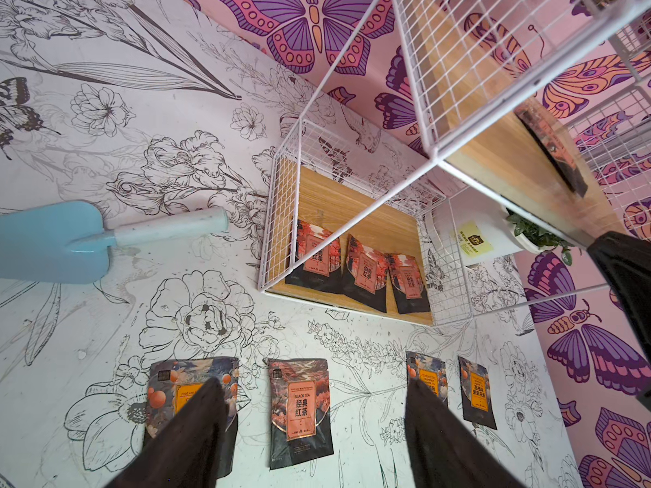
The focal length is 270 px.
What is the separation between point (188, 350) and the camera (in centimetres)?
25.7

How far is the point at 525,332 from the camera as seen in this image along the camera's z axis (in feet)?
2.069

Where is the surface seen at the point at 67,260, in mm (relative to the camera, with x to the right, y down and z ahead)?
(-218, 13, 224)

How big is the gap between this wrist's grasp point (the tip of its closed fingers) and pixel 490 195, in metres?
0.138

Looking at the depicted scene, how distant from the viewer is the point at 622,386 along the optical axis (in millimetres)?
575

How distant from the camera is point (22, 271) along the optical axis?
0.670ft

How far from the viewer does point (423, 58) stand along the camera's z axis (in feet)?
0.553

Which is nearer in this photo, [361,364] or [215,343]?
[215,343]

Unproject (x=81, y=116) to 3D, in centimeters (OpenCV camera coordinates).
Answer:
(-25.4, -12.4, 27.4)

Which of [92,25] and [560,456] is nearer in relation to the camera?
[92,25]

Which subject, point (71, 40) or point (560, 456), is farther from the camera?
point (560, 456)

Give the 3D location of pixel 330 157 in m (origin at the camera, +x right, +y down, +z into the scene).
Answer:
(0.007, -0.139, 0.470)

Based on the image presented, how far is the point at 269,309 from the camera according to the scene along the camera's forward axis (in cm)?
31.6

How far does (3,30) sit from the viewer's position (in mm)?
260

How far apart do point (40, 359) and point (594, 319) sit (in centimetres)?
92.8

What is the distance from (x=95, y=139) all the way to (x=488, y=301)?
69.6 centimetres

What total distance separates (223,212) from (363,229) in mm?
223

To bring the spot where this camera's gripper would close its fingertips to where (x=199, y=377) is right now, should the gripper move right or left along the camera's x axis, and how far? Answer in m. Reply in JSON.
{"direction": "left", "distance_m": 0.113}

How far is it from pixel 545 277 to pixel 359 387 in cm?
64.4

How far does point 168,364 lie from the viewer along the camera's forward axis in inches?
9.49

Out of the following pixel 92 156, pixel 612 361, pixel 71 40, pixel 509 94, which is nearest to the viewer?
pixel 509 94

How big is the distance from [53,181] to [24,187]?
20 mm

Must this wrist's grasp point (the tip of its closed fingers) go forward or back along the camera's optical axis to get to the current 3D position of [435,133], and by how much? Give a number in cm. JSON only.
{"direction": "forward", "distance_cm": 4.9}

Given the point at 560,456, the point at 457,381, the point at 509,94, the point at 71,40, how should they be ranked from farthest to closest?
1. the point at 560,456
2. the point at 457,381
3. the point at 71,40
4. the point at 509,94

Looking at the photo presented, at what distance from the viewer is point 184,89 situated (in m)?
0.355

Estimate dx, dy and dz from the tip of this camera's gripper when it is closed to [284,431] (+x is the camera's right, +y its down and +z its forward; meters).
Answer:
(-0.038, 0.126, 0.179)

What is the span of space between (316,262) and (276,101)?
268mm
